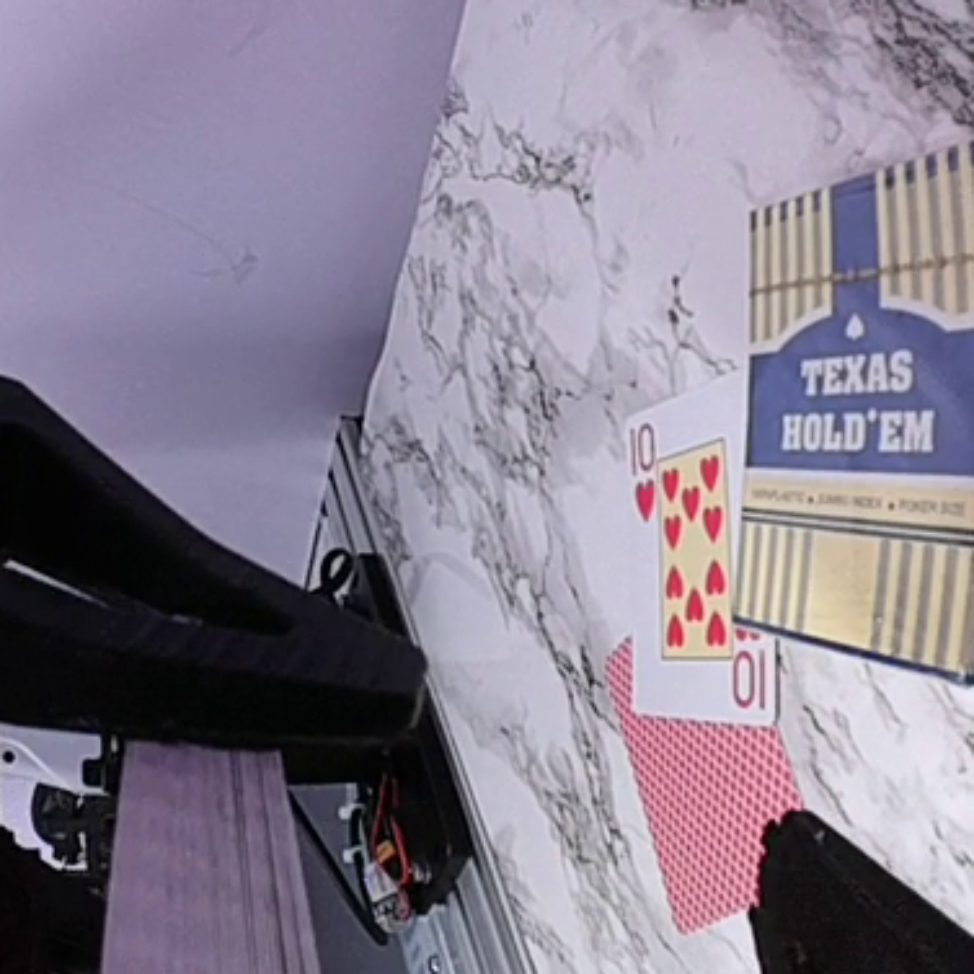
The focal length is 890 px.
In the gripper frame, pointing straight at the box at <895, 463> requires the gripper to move up.
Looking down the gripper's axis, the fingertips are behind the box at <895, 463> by 6.0 centimetres.
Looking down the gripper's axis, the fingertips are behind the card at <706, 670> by 10.3 centimetres.
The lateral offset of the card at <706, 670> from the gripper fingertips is 8.0 centimetres to the right.
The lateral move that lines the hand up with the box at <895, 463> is 8.7 centimetres to the right.
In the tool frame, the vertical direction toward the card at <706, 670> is down.
